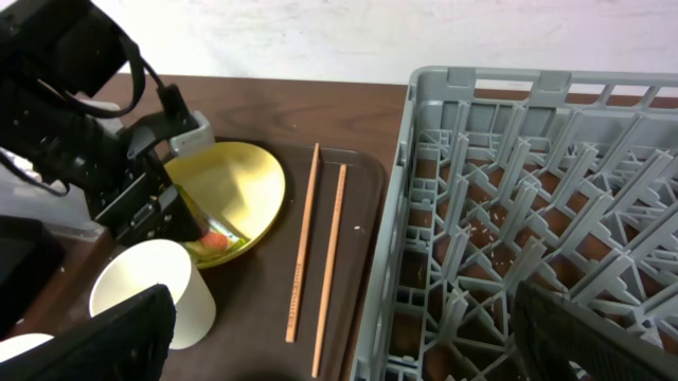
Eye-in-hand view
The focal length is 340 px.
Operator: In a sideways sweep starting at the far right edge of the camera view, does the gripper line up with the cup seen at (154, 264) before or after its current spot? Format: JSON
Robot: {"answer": "after"}
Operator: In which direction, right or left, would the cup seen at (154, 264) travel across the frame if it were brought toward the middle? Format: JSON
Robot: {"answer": "right"}
